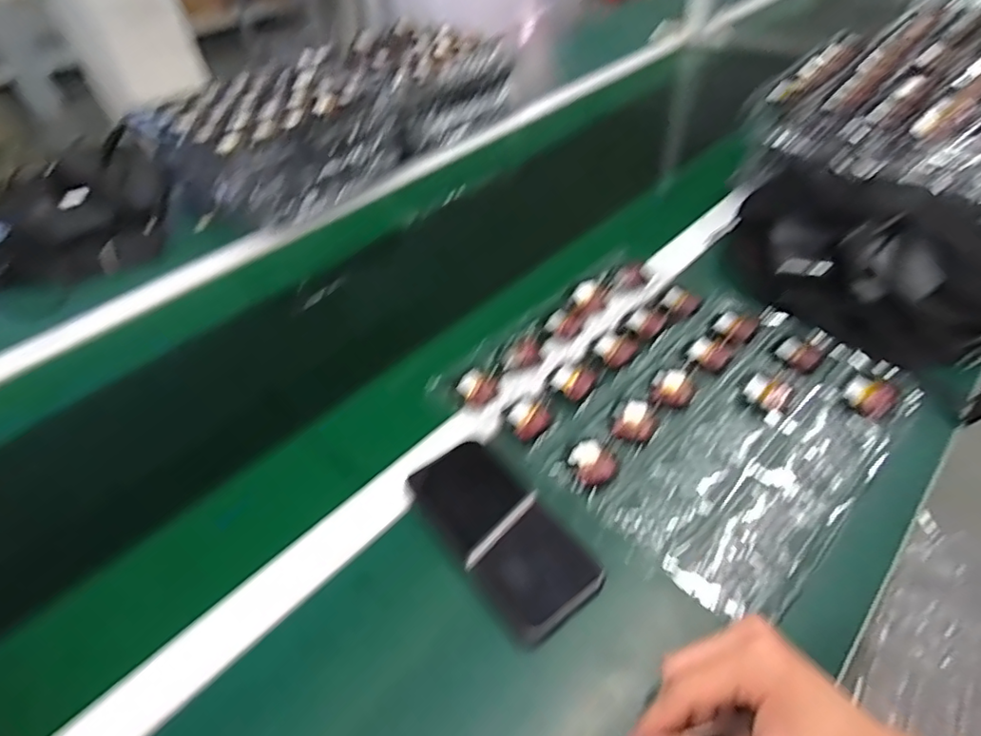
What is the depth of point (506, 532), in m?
0.426
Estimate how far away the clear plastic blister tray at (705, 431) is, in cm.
52.7
